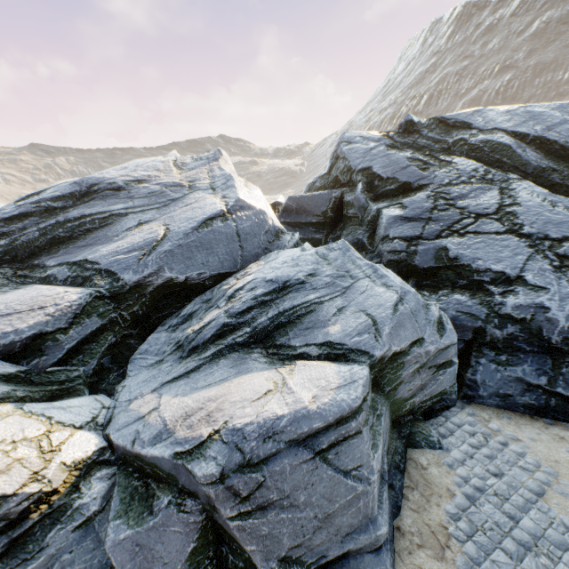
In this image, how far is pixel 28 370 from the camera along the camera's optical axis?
567cm

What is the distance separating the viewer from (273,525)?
3613 millimetres

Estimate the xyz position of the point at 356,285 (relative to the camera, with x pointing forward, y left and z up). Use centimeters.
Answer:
(633, -159, -3)

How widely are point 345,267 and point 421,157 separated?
21.1 ft

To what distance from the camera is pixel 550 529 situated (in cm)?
419

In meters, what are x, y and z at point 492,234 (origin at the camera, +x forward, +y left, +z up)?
(7.32, -5.36, 1.29)

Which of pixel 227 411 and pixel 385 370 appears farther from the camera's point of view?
pixel 385 370

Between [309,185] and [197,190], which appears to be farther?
[309,185]

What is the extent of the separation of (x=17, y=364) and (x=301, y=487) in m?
5.90

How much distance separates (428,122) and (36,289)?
15.0m

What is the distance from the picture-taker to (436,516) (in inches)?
177

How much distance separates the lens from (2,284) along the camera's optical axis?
28.1ft

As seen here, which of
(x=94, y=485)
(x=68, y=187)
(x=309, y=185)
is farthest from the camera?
(x=309, y=185)

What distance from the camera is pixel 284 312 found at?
6.10m

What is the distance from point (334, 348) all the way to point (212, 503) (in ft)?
9.22

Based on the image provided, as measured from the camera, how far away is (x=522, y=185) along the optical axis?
27.0ft

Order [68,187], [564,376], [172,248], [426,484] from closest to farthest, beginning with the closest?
[426,484] < [564,376] < [172,248] < [68,187]

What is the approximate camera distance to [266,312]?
20.6 feet

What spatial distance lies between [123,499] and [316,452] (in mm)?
2967

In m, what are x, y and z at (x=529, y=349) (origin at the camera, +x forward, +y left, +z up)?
(6.17, -5.31, -1.42)

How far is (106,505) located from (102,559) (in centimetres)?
70

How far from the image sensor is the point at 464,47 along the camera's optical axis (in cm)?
7288
